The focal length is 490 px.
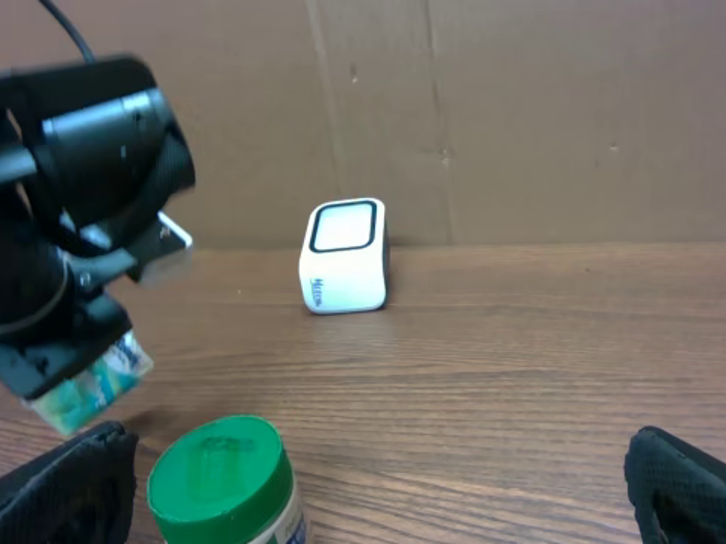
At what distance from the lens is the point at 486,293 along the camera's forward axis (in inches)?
20.24

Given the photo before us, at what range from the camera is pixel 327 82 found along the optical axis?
2.008 feet

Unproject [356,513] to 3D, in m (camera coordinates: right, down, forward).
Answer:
(-0.004, 0.148, 0.301)

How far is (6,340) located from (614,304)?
463 mm

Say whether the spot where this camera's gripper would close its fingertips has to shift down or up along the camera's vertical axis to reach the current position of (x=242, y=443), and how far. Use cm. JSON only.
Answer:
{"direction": "down", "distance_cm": 5.2}

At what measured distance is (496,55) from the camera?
1.731ft

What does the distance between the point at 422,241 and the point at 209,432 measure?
0.450 m

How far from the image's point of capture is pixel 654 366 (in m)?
0.365

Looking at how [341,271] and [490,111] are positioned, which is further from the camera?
[490,111]

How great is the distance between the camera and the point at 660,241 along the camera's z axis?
55.0 cm

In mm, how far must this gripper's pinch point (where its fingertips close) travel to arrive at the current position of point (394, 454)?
260

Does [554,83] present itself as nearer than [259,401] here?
No

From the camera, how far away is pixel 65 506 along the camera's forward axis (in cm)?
7.9

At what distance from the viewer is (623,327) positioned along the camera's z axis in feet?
1.371

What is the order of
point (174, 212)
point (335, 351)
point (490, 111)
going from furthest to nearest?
point (174, 212)
point (490, 111)
point (335, 351)

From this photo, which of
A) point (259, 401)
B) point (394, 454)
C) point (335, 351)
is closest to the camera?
point (394, 454)

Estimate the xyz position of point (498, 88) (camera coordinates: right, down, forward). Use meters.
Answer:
(0.153, -0.207, 0.543)

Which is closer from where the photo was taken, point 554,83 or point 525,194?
point 554,83

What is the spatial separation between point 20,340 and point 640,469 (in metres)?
0.289

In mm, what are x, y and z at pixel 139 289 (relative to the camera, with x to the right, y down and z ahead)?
(-305, 24, 693)

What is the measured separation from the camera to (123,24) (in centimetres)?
69.1

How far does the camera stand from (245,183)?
2.398ft

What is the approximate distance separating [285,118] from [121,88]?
454 millimetres

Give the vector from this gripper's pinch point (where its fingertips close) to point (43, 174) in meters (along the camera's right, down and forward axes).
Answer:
(-0.138, -0.075, 0.116)

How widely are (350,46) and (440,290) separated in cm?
31.0

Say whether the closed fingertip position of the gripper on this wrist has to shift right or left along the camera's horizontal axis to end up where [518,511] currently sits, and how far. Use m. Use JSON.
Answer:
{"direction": "right", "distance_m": 0.085}

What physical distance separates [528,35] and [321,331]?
0.381 m
